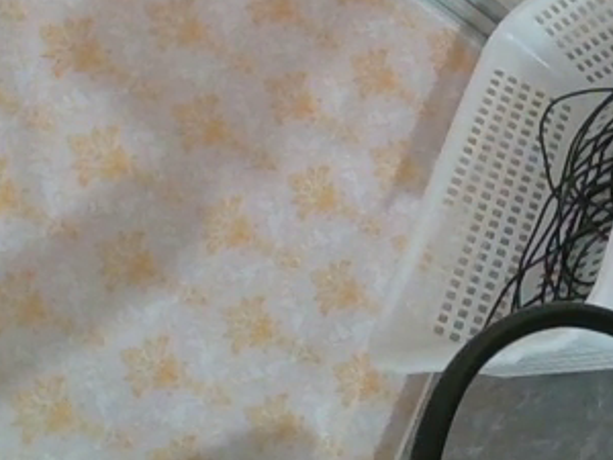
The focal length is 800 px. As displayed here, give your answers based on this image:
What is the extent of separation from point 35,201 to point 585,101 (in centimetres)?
47.8

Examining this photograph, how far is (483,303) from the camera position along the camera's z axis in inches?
24.68

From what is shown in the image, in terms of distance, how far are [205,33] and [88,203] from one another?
0.624ft

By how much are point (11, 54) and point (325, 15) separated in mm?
289

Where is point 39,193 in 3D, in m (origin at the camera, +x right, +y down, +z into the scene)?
(-0.220, -0.029, 0.710)

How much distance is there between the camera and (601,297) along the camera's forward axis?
0.379 meters

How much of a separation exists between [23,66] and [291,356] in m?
0.342

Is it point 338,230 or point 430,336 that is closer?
point 430,336

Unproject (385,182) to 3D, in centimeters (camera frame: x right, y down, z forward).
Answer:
(8.2, -4.7, 81.7)

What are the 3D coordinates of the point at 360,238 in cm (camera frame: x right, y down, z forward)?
(5.6, 0.9, 80.1)

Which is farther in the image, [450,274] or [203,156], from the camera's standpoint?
[203,156]

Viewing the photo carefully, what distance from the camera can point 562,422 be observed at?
20.47 inches

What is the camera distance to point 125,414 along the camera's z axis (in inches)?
28.09

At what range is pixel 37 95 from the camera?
2.356ft

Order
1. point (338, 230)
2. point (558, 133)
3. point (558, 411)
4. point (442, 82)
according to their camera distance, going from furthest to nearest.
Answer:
1. point (442, 82)
2. point (338, 230)
3. point (558, 133)
4. point (558, 411)

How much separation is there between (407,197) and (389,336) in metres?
0.252

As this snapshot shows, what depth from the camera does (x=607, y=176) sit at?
0.600 metres

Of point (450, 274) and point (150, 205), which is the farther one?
point (150, 205)

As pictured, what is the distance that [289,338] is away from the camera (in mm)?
768

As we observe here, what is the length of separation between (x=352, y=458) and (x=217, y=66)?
396 millimetres

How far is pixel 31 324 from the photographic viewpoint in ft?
2.290

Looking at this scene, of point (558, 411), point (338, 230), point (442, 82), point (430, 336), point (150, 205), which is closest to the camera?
point (558, 411)

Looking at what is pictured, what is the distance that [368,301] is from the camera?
79.8 centimetres
